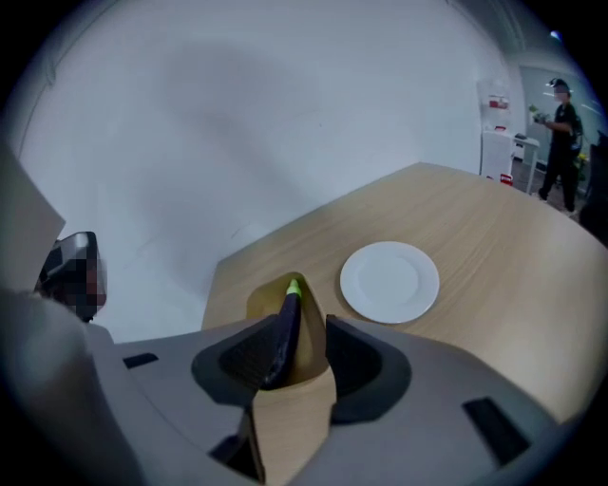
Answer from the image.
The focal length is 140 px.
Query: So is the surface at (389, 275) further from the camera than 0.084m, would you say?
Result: Yes
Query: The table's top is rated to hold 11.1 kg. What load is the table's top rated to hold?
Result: The table's top is rated to hold 11.1 kg.
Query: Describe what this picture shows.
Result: A gripper is positioned around a dark purple eggplant-like object with a green end in a yellowish container, beside a white plate on a wooden table, with a person standing in the background.
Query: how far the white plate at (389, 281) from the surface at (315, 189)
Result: Somewhere around 0.376m.
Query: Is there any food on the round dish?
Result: No, the round dish is empty.
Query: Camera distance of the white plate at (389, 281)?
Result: Depth: 0.191m.
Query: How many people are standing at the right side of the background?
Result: One person.
